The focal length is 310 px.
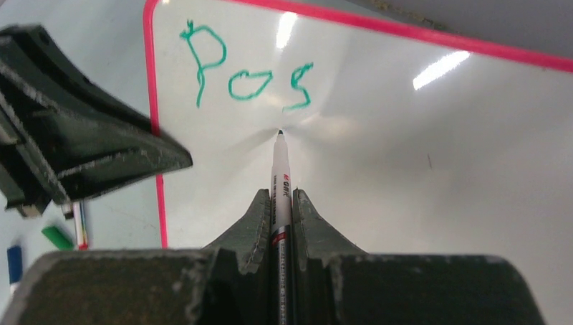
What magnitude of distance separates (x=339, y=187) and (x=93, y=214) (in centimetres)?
31.8

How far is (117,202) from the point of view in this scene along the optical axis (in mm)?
374

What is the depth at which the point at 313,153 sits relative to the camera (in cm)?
20.2

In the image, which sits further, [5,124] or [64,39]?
[64,39]

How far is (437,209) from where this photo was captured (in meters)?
0.203

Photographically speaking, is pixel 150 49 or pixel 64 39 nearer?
pixel 150 49

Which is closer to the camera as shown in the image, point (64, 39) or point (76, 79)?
point (76, 79)

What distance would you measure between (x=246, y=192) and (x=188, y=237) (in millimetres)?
79

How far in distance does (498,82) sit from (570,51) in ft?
1.129

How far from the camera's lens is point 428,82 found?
0.167m

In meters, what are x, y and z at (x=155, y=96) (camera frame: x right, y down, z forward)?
(-0.087, -0.044, 0.203)

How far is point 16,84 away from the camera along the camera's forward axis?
158mm

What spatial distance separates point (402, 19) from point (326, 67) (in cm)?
33.9

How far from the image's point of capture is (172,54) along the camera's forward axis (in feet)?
0.611

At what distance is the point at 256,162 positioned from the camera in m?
0.215

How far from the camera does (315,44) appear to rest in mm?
169

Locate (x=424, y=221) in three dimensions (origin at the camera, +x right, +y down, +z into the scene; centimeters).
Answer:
(9.3, 4.0, 20.9)
